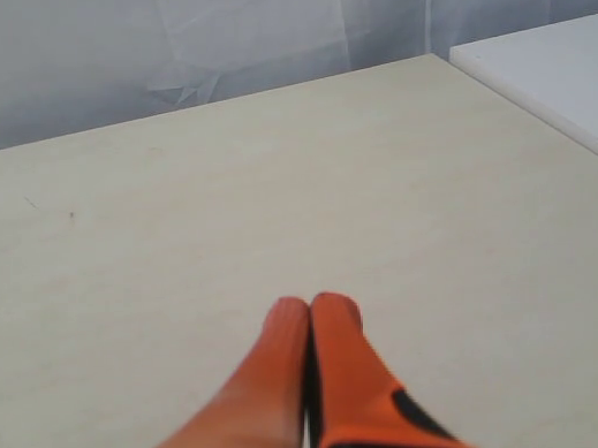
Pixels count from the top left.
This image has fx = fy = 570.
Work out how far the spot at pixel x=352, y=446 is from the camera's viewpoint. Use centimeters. About 6.8 centimeters.
